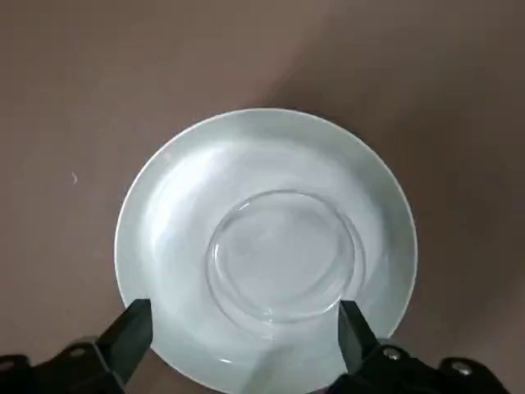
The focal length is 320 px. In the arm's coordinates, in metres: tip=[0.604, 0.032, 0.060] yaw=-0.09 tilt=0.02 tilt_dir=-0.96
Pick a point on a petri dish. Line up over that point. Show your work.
Petri dish: pixel (284, 256)
Where the gripper would land: (251, 267)
Gap right in the picture ≈ 0.021 m
Gap up in the picture ≈ 0.008 m
Picture right, in the arm's axes = (cos(yaw), sin(yaw)) = (cos(-0.09), sin(-0.09)) = (0.996, -0.090)
Picture up, in the arm's axes = (-sin(yaw), cos(yaw)) = (0.090, 0.996)
Move = gap right × picture right + gap up × picture up = 0.021 × (0.996, -0.090) + 0.008 × (0.090, 0.996) = (0.022, 0.006) m
Target = tip + move = (0.604, 0.032) + (0.022, 0.006) = (0.626, 0.038) m
Length of the move = √(0.022² + 0.006²) = 0.023 m
Lined up to begin with (within 0.02 m)? 0.023 ≥ 0.02, so no
